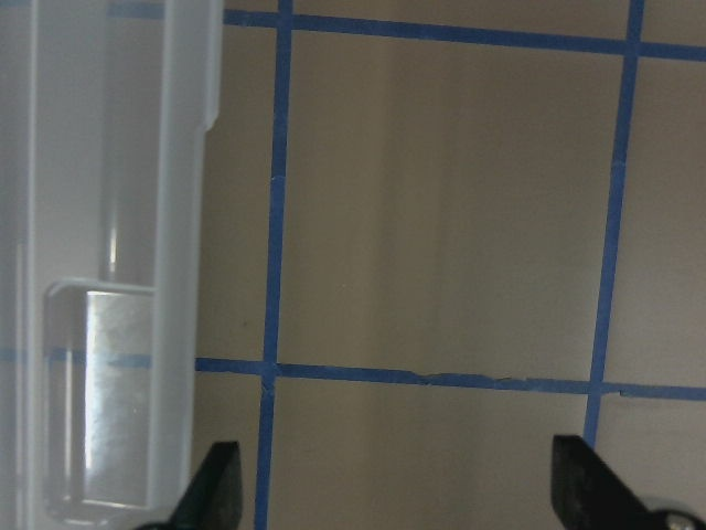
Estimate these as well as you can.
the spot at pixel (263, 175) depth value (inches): 14
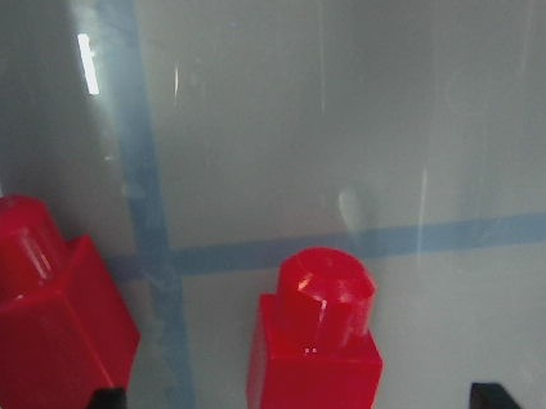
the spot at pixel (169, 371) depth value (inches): 8
